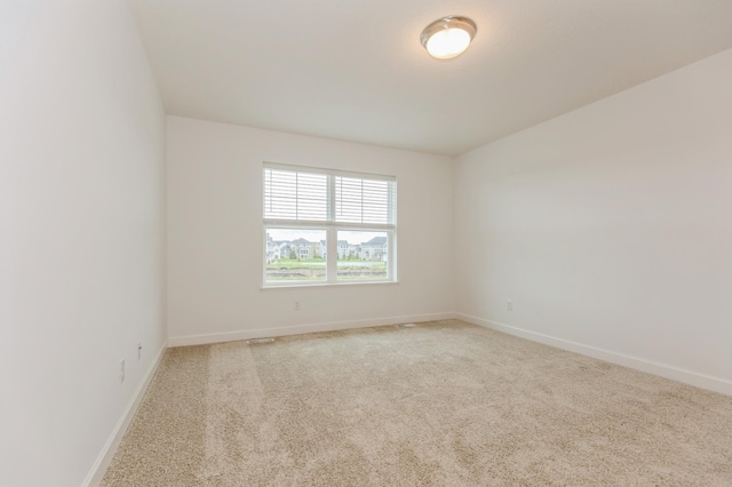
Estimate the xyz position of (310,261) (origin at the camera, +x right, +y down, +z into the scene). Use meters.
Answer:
(-0.72, 0.23, 4.39)

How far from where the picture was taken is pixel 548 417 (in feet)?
6.88

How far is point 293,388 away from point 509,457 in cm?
154

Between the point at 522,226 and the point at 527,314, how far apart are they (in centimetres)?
106

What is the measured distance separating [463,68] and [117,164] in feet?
8.21

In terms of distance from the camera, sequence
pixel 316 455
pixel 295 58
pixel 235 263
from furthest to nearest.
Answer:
pixel 235 263 > pixel 295 58 > pixel 316 455

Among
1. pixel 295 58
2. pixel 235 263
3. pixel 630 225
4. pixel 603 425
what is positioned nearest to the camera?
pixel 603 425

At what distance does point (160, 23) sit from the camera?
219 cm

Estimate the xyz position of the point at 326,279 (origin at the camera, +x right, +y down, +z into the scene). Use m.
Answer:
(-0.52, 0.48, 4.45)

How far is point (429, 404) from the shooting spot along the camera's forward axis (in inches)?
90.1

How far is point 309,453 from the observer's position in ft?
5.66

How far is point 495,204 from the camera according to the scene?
4477 mm

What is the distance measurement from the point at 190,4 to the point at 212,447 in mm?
2534

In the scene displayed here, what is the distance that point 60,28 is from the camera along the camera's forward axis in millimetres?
1192

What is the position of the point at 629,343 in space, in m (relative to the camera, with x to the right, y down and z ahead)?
(2.38, 0.90, 3.04)

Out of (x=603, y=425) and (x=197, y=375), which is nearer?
(x=603, y=425)

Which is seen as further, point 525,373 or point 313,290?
point 313,290

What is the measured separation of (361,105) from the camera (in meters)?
3.38

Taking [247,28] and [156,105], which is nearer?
[247,28]

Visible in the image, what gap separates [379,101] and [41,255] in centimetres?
287

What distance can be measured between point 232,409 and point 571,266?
11.2 ft

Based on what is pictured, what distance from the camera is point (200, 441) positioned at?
71.7 inches

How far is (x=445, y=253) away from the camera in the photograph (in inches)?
202
